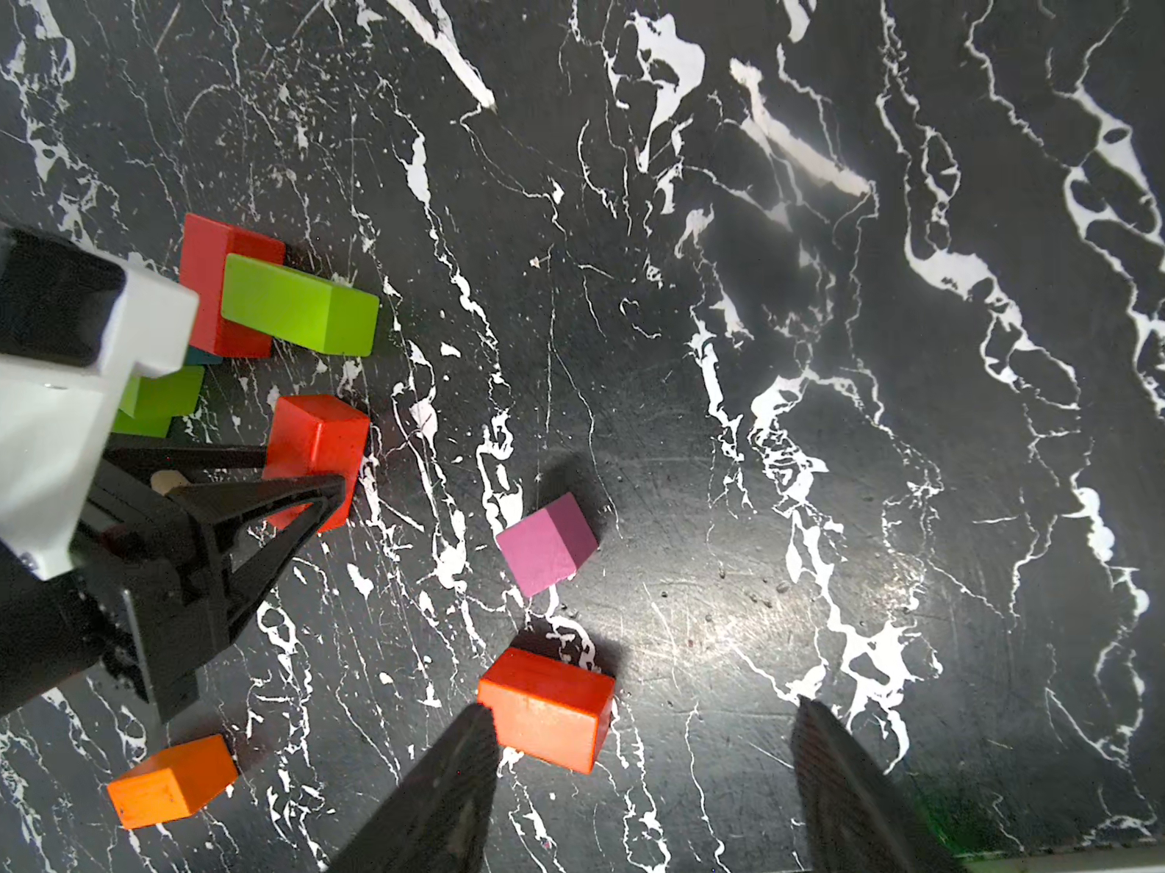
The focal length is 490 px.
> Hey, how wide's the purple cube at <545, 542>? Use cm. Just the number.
3.9
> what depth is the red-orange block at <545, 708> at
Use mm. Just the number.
223
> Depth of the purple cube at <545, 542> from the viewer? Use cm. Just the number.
21.3
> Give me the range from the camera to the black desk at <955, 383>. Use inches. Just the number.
7.8
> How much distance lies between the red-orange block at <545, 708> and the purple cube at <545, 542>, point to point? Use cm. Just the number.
7.2
